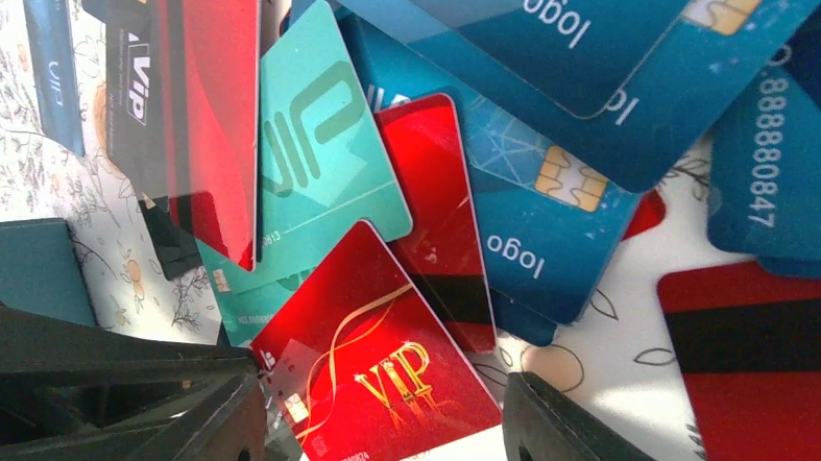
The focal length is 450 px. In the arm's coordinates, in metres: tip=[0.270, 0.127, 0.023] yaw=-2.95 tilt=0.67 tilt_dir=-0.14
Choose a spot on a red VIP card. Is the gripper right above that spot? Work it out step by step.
Red VIP card: pixel (380, 392)
Spot straight below the gripper: (422, 372)
Offset right in the image ≈ -0.013 m
Offset up in the image ≈ -0.012 m
Image right, in the arm's axes = (cos(yaw), sin(yaw)) = (cos(-2.95), sin(-2.95)) = (-0.982, -0.190)
Image up, in the arm's axes = (-sin(yaw), cos(yaw)) = (0.190, -0.982)
Move = offset right × image right + offset up × image up = -0.013 × (-0.982, -0.190) + (-0.012) × (0.190, -0.982) = (0.010, 0.014) m
New position = tip + move = (0.270, 0.127) + (0.010, 0.014) = (0.280, 0.141) m
Length of the move = √(0.010² + 0.014²) = 0.017 m
Lined up (within 0.02 m)? 0.017 < 0.02, so yes
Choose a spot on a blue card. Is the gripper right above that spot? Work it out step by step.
Blue card: pixel (764, 222)
Spot straight below the gripper: (422, 372)
Offset right in the image ≈ 0.056 m
Offset up in the image ≈ 0.041 m
Image right, in the arm's axes = (cos(yaw), sin(yaw)) = (cos(-2.95), sin(-2.95)) = (-0.982, -0.190)
Image up, in the arm's axes = (-sin(yaw), cos(yaw)) = (0.190, -0.982)
Move = offset right × image right + offset up × image up = 0.056 × (-0.982, -0.190) + 0.041 × (0.190, -0.982) = (-0.047, -0.051) m
New position = tip + move = (0.270, 0.127) + (-0.047, -0.051) = (0.223, 0.076) m
Length of the move = √((-0.047)² + (-0.051)²) = 0.069 m
Lined up (within 0.02 m)? 0.069 ≥ 0.02, so no
